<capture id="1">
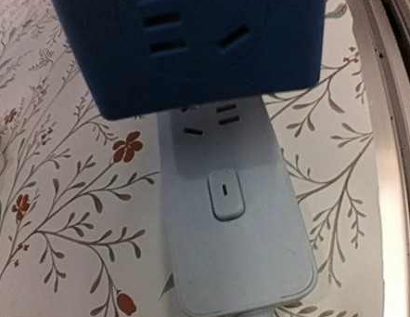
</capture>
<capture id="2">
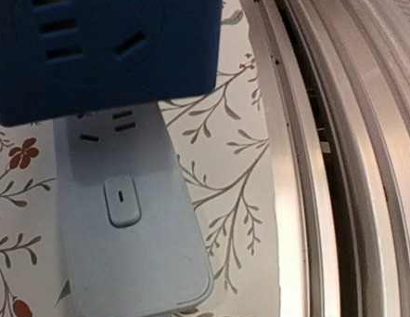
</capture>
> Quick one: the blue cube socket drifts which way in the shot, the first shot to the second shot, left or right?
left
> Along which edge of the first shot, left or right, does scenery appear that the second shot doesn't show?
left
